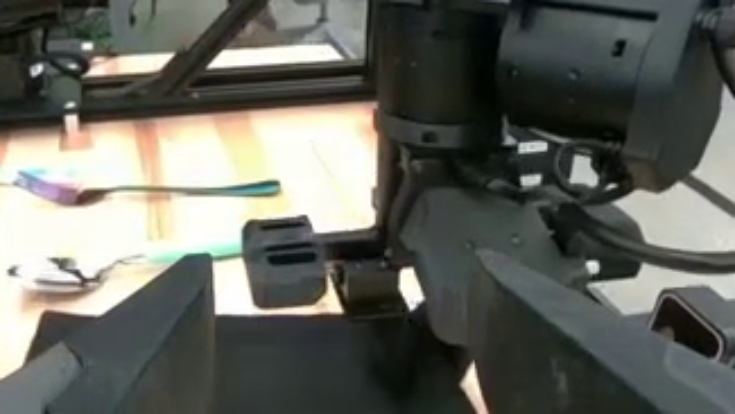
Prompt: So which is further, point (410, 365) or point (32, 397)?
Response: Point (410, 365)

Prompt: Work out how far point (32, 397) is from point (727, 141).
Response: 324 cm

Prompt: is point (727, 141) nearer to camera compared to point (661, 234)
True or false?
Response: False

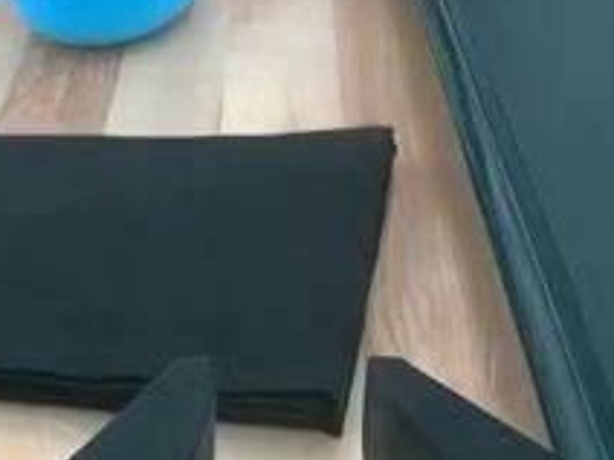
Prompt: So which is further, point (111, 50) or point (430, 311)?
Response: Point (111, 50)

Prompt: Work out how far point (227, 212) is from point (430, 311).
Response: 7 cm

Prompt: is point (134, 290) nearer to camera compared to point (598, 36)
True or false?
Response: True

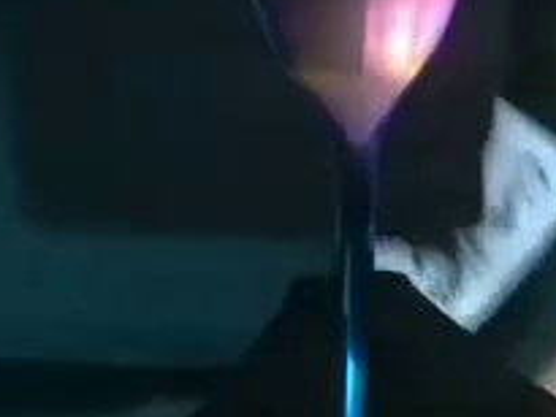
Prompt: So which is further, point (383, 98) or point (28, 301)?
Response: Point (28, 301)

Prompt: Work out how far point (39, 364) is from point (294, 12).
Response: 18 cm

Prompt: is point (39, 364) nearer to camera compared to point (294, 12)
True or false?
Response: False

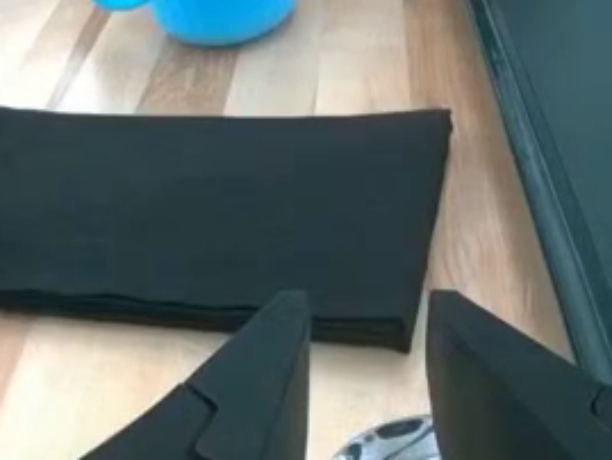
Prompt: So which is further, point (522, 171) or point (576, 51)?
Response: Point (576, 51)

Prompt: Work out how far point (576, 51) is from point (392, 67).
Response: 9 cm

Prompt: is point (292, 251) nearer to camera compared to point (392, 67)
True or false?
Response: True

